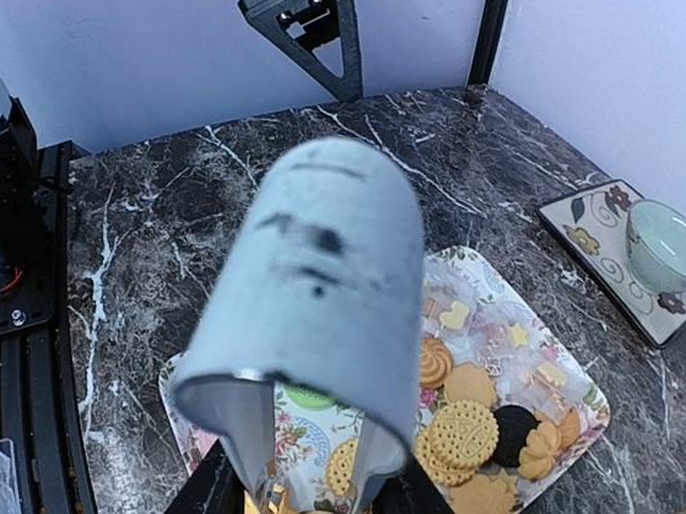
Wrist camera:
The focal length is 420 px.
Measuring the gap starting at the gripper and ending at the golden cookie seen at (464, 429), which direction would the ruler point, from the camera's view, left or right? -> Right.
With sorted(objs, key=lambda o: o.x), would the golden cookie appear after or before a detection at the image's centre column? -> After.
